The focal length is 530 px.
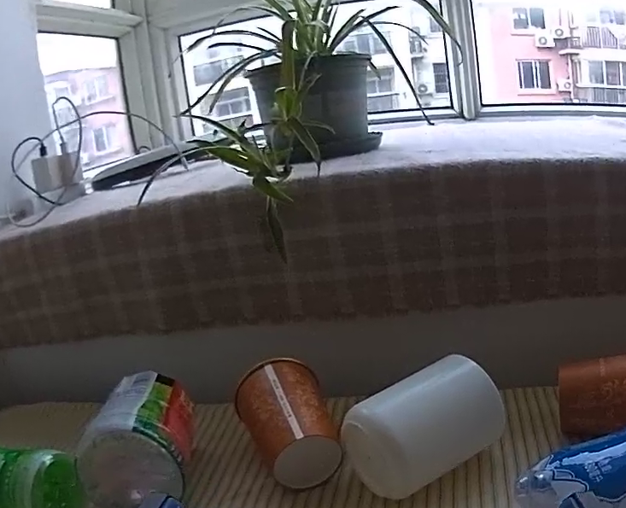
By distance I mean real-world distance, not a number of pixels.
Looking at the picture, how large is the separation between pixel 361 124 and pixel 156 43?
0.80 meters

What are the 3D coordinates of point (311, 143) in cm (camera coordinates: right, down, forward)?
(-0.3, -9.0, 42.0)

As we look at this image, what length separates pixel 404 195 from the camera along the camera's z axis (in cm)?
43.8

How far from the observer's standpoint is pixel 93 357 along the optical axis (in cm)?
54.7

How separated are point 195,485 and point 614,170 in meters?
0.43

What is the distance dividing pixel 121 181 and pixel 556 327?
622mm

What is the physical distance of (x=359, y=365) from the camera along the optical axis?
491 millimetres

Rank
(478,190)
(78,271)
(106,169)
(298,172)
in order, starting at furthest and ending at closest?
1. (106,169)
2. (78,271)
3. (298,172)
4. (478,190)

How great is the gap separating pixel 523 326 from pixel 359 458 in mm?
217

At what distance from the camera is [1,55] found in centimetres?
66.8

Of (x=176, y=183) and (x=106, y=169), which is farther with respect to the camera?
(x=106, y=169)

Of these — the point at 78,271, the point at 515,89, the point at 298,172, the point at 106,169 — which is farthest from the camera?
the point at 515,89

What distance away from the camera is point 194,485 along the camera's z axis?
367 millimetres

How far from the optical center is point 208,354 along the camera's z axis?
52.0cm

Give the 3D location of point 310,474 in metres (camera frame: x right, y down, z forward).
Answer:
(-0.004, 0.151, 0.341)

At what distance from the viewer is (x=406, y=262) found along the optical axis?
1.487 feet

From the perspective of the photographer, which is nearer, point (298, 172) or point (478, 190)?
point (478, 190)

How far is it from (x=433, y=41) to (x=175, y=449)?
3.469 feet

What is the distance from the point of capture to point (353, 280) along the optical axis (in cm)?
46.6

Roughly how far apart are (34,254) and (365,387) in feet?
1.25

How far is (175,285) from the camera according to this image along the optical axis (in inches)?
19.70

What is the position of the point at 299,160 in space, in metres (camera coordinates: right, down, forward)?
(-0.015, -0.098, 0.544)

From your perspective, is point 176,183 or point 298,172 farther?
point 176,183
